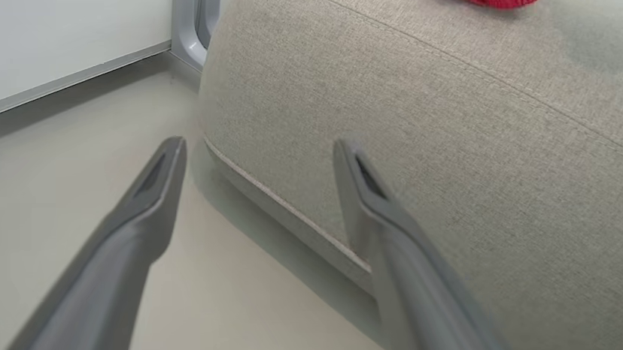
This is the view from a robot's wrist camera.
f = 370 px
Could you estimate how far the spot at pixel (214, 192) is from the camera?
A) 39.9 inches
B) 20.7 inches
B

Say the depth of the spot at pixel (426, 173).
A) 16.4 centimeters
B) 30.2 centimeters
B

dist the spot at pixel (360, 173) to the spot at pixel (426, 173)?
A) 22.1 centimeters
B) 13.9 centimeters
A

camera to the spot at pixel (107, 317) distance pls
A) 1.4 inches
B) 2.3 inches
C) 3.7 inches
B

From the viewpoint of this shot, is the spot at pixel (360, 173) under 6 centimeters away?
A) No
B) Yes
A

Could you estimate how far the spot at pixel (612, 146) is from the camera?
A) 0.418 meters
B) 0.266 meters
B

